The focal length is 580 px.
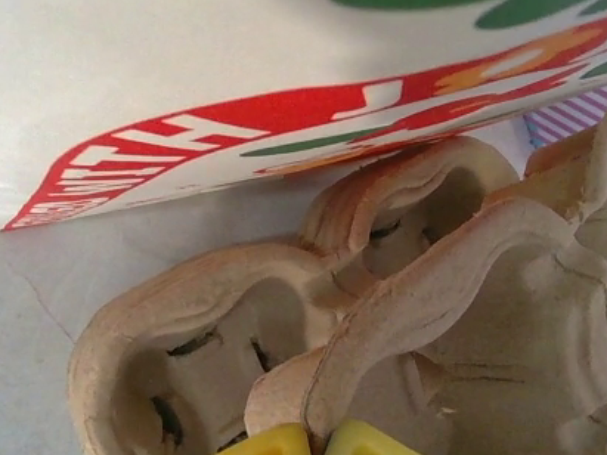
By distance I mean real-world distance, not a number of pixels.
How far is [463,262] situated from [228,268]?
110 mm

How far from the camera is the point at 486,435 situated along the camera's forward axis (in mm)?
174

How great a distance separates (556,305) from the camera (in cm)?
16.4

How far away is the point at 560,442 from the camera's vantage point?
0.545 ft

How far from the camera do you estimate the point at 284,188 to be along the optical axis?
31.0 centimetres

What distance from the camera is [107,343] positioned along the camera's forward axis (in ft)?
0.604

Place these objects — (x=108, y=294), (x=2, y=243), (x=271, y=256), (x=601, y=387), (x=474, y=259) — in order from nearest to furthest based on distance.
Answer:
(x=474, y=259)
(x=601, y=387)
(x=271, y=256)
(x=2, y=243)
(x=108, y=294)

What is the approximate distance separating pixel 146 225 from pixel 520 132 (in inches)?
11.32

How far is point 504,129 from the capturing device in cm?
41.2

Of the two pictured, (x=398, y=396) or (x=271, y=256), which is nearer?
(x=398, y=396)

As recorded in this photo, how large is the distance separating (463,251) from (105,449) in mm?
130

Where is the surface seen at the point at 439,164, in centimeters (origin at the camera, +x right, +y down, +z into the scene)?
(4.8, -2.2, 20.7)

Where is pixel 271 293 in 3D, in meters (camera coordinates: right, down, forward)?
(-0.013, 0.027, 0.234)

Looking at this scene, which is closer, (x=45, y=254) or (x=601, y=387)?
(x=601, y=387)

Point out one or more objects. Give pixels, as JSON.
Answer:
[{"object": "brown pulp cup carrier", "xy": [476, 310]}, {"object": "bag", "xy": [210, 15]}]

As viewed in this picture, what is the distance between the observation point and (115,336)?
0.611 feet

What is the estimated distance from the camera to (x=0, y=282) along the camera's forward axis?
0.238 meters
